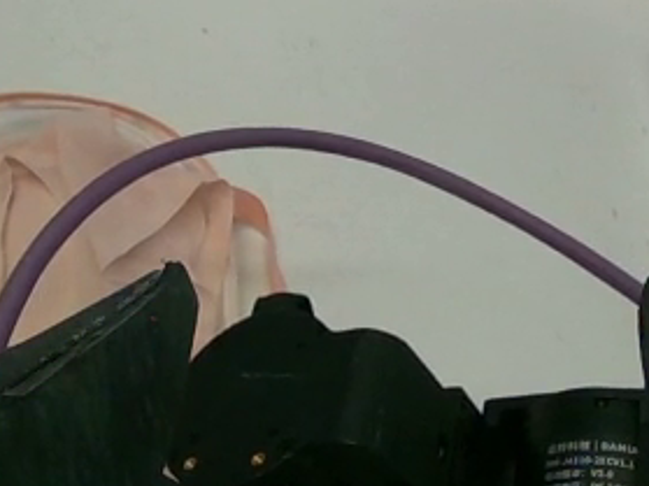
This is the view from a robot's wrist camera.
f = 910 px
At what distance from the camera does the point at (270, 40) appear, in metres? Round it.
0.69m from the camera.
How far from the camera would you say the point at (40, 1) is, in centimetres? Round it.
Approximately 64cm.
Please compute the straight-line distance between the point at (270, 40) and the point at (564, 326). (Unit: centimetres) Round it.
Just about 30cm.
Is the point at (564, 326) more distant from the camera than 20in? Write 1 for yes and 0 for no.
1
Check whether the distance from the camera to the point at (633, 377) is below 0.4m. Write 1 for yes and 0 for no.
0
